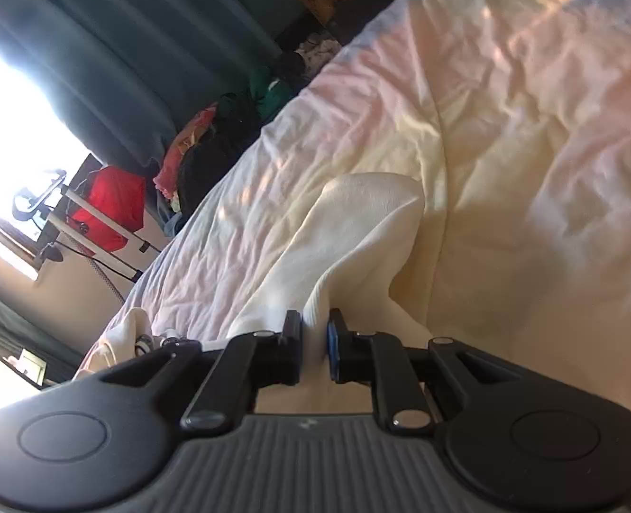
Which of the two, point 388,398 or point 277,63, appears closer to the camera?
point 388,398

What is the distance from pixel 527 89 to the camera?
0.274 meters

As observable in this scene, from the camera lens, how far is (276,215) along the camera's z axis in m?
0.462

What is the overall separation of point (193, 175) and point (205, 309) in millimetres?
758

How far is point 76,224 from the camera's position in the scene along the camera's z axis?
1080mm

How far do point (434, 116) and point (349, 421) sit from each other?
361mm

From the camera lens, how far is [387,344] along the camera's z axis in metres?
0.093

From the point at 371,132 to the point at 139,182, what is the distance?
3.714ft

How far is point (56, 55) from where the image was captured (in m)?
1.044

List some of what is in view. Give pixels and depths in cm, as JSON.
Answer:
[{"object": "pale pink crumpled bedsheet", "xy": [541, 82], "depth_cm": 26.2}]

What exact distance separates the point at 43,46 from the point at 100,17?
299 millimetres

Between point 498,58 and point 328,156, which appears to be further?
point 328,156

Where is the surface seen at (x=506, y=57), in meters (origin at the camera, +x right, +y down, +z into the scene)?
(0.219, -0.223, 0.312)

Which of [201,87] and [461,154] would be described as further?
[201,87]

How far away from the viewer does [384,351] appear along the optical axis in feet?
0.291

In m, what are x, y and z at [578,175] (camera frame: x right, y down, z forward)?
(0.184, -0.053, 0.191)

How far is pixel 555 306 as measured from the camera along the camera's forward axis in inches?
6.61

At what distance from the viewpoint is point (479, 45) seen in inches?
13.96
